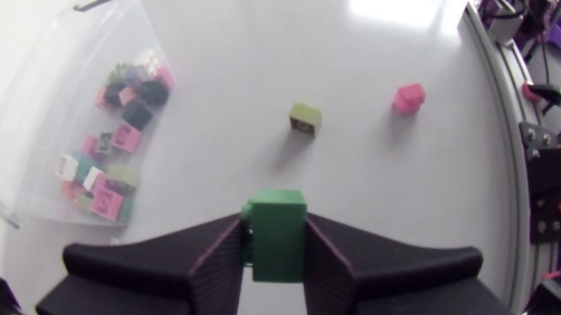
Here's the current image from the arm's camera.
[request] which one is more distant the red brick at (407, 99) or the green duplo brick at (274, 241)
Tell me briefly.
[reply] The red brick, I'd say.
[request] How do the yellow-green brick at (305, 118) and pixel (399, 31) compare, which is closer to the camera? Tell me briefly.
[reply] The nearer one is the yellow-green brick at (305, 118).
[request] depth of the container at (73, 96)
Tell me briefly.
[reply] About 15.1 cm from the camera.
